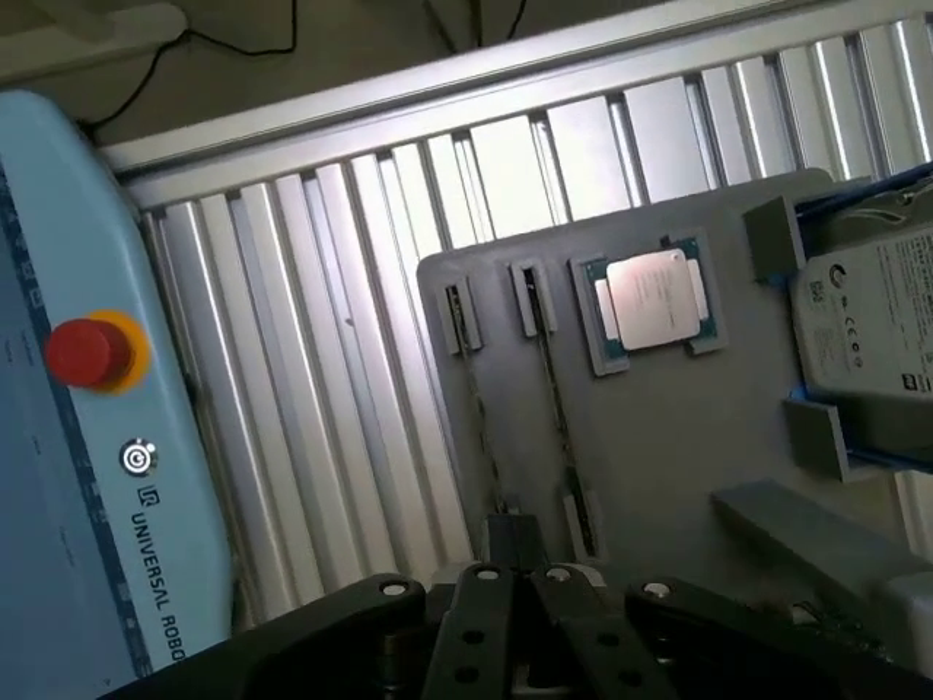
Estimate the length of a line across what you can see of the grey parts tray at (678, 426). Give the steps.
True size ~ 17.3 cm
Opposite edges: (453, 447), (799, 377)
Size in the image = sqrt((799 - 453)**2 + (447 - 377)**2) = 353 px
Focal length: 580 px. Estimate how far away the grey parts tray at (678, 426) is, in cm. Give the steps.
Depth = focal length * true size / size in the image = 580 * 17.3 / 353 = 28.4 cm
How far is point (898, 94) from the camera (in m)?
0.283
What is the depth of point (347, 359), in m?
0.296
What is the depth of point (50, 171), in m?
0.252
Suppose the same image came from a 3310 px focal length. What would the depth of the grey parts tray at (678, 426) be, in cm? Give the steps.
Depth = focal length * true size / size in the image = 3310 * 17.3 / 353 = 162.2 cm
